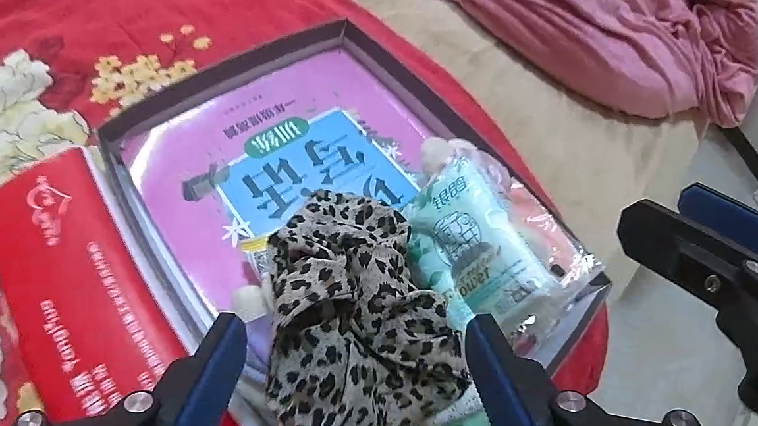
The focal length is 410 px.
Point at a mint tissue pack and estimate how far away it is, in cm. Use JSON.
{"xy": [471, 238], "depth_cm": 16.7}
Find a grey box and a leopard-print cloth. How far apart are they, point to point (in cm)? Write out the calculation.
Grey box: pixel (236, 60), depth ≈ 28.4 cm
Leopard-print cloth: pixel (361, 330), depth ≈ 15.2 cm
Difference across the image ≈ 18.7 cm
Depth difference = 28.4 - 15.2 = 13.2 cm
Straight-line distance = √(difference across the image² + depth difference²) = √(18.7² + 13.2²) = 22.9 cm
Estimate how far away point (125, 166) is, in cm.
24.7
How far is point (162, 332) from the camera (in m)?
0.142
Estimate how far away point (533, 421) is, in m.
0.071
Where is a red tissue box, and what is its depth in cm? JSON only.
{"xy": [84, 290], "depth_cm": 13.7}
